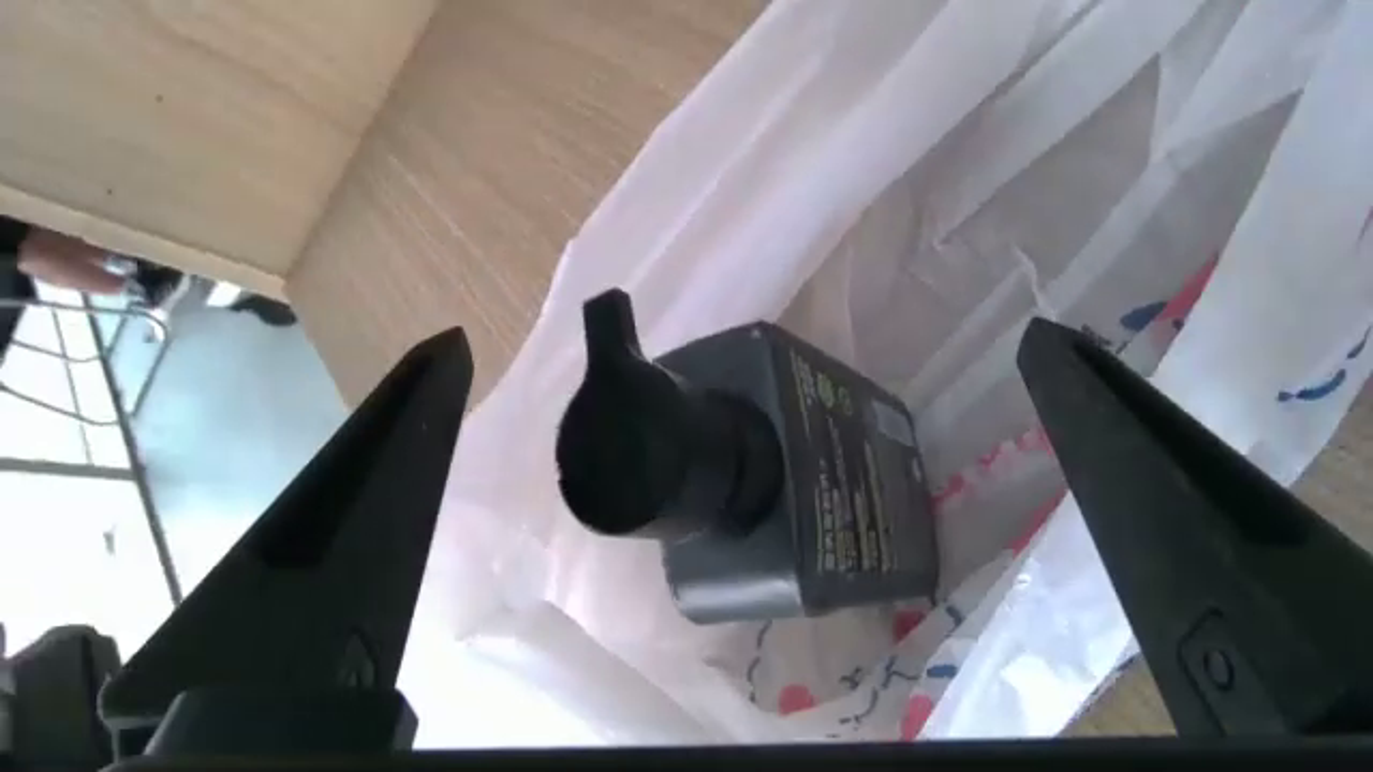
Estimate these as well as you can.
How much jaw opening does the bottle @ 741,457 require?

around 6.3cm

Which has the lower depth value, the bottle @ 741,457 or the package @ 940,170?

the bottle

